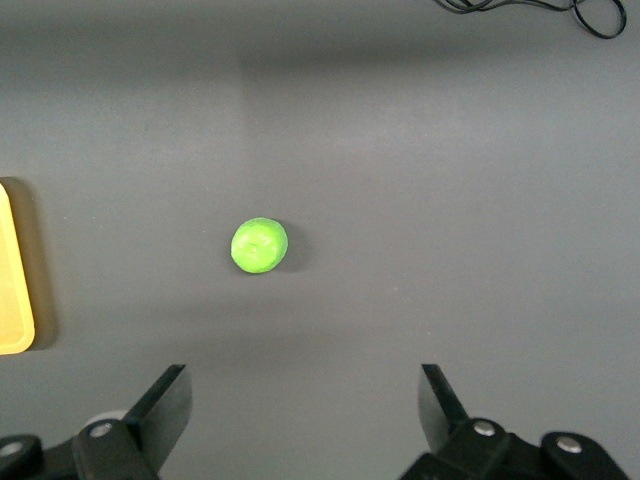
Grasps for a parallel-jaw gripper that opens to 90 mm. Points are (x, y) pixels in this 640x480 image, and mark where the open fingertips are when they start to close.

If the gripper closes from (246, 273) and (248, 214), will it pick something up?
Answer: Yes

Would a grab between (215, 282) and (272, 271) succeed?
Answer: No

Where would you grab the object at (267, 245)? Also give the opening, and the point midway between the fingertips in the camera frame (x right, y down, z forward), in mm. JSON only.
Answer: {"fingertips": [[238, 218], [282, 268]], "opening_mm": 90, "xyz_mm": [-85, 4, 529]}

